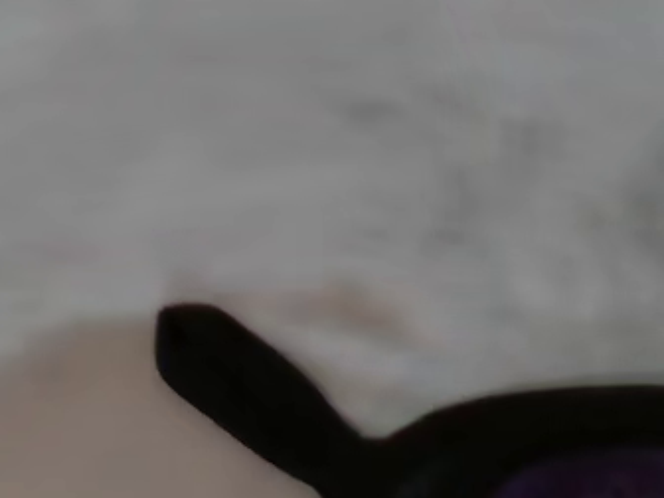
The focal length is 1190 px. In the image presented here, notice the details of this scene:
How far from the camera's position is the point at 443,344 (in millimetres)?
255

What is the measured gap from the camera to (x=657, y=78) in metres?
0.26

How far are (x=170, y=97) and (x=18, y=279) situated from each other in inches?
2.10

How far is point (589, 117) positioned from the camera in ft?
0.85

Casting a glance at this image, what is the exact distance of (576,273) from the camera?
0.26 metres

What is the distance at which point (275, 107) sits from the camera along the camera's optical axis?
26.9cm

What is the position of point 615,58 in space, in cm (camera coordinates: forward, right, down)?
(26.0, 6.1, -4.1)

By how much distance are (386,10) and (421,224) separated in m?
0.05

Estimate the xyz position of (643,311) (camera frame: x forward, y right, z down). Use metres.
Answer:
(0.252, 0.064, 0.013)

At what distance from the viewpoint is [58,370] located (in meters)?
0.26

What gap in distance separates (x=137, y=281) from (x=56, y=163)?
0.03 m

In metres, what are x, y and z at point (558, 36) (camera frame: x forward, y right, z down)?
(0.262, 0.049, -0.047)

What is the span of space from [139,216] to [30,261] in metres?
0.03

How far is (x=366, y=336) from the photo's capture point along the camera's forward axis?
25.6 centimetres

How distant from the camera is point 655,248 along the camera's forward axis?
0.834 feet

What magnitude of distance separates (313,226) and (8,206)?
0.07 meters

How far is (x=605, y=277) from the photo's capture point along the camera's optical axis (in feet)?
0.83
